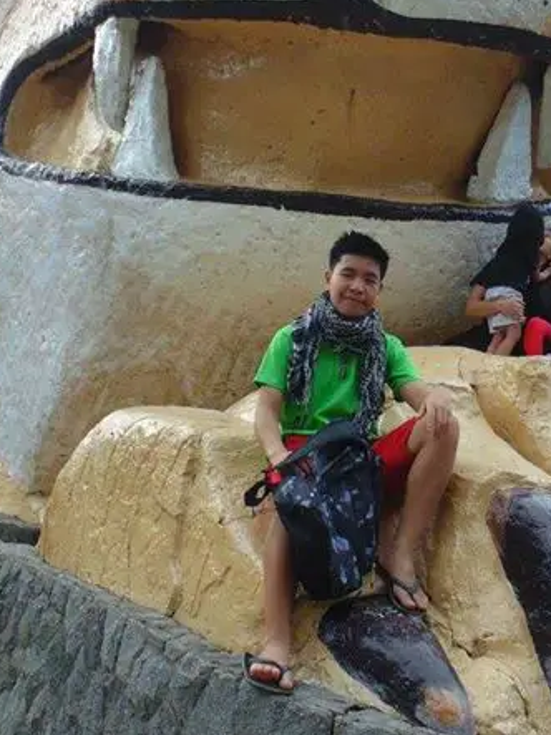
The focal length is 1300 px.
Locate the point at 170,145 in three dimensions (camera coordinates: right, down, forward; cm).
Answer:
(-27, -57, 329)

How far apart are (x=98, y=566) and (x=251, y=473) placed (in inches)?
20.1

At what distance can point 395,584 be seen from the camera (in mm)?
2239

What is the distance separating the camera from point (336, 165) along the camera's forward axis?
133 inches

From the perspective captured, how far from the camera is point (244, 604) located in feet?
7.49

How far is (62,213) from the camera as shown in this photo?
335 cm

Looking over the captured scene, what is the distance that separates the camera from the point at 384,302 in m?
3.38

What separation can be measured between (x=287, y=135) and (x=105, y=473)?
105cm

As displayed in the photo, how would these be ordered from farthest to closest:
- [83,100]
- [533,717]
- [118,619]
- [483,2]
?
[83,100]
[483,2]
[118,619]
[533,717]

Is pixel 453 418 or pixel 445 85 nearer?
pixel 453 418

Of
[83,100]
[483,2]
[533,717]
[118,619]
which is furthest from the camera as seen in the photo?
[83,100]

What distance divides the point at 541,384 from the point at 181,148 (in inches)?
48.0

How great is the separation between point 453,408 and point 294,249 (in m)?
0.73

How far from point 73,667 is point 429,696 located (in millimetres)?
942

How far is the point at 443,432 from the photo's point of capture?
7.49 ft

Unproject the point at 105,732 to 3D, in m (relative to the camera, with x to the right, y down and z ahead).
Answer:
(-0.31, 0.67, 2.45)

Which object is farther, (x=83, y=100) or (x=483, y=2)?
(x=83, y=100)

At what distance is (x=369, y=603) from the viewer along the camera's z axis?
222cm

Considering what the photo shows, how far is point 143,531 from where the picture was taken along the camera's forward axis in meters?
2.63

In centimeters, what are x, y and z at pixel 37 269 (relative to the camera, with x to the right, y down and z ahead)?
(-63, -26, 348)

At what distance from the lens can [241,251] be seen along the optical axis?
126 inches

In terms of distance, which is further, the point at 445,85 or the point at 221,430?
the point at 445,85

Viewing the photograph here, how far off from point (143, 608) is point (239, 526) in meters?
0.32
